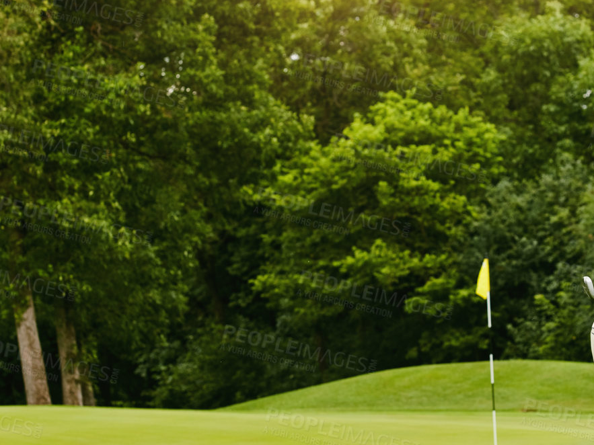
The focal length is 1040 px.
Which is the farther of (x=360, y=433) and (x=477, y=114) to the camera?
(x=477, y=114)

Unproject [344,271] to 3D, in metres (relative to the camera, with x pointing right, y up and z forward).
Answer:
(1.62, -1.65, 35.31)

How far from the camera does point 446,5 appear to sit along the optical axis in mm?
44434

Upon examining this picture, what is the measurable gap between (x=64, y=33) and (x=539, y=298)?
644 inches

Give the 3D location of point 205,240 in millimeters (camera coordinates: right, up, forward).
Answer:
(-3395, -688, 39024)

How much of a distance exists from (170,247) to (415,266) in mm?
9791

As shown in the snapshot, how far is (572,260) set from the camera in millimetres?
33848

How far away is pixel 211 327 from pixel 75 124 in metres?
18.3

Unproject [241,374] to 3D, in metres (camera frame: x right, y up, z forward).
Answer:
(-2.15, -5.96, 40.94)

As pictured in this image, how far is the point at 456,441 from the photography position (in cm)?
1546

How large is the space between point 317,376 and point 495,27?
645 inches

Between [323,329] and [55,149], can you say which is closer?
[55,149]

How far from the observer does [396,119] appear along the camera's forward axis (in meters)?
35.4

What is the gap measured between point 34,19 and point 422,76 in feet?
58.8

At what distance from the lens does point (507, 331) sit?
3616cm

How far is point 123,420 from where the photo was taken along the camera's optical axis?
17613 millimetres

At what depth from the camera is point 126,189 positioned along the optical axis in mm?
26739

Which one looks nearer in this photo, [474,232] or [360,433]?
[360,433]

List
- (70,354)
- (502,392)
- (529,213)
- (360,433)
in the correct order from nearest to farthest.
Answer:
(360,433) < (502,392) < (70,354) < (529,213)

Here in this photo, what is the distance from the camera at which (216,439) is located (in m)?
15.7

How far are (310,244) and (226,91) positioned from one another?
10648 millimetres

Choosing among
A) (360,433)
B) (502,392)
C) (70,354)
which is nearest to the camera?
(360,433)

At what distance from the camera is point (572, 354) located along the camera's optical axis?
107 feet
